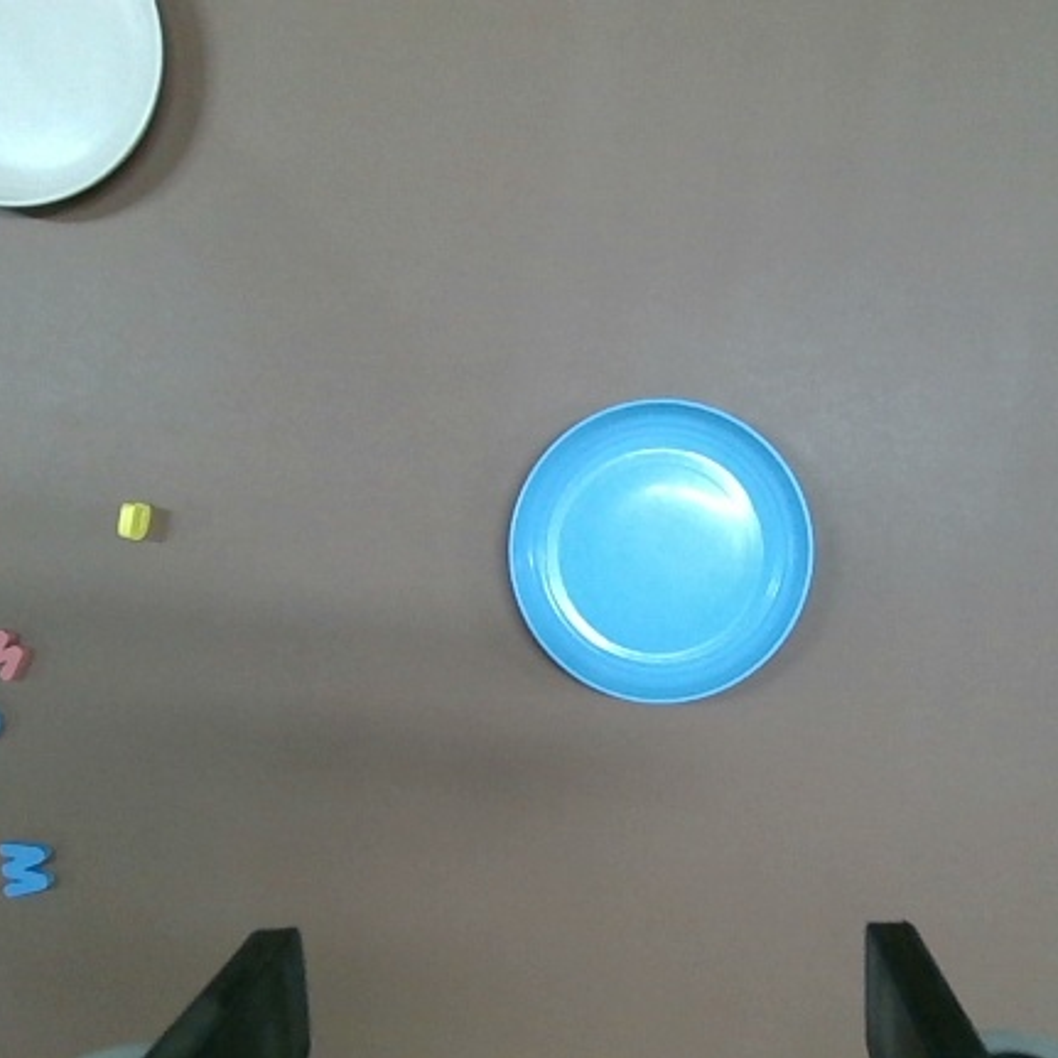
Query: Say the depth of the blue plate at (659, 533).
Result: It's roughly 63.3 centimeters from the lens.
Query: Width of the blue plate at (659, 533) greater than 10 centimeters?
Result: yes
Query: I'd like the distance from the camera to the cream-white plate at (15, 104).
Result: 60.9 centimeters.
